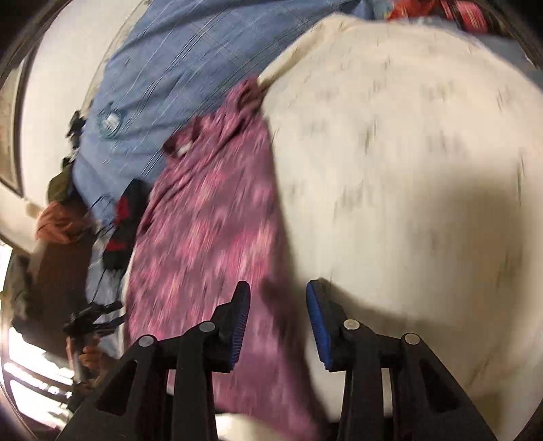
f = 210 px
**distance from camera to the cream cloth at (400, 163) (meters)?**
~0.09 m

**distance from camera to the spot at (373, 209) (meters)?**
~0.10 m

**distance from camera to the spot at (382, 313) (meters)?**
~0.08 m

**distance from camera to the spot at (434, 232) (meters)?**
~0.07 m

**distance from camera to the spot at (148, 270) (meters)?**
~0.29 m

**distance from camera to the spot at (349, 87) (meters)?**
~0.13 m

